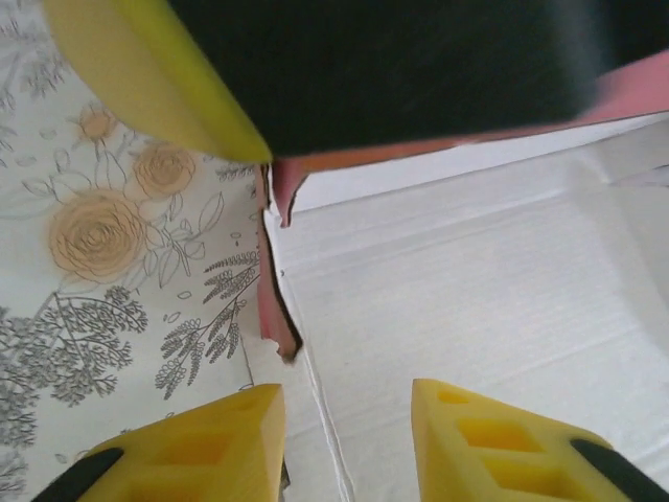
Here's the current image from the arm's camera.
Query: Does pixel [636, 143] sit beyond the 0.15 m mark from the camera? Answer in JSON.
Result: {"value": true}
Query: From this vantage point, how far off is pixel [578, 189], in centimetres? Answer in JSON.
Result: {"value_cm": 22.4}
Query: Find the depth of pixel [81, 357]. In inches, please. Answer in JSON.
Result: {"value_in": 6.5}
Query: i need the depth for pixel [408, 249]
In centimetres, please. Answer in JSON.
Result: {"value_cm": 19.9}
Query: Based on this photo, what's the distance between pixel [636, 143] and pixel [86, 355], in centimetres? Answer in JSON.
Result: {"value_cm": 30.8}
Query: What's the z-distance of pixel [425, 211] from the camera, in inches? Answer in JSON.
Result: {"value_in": 8.1}
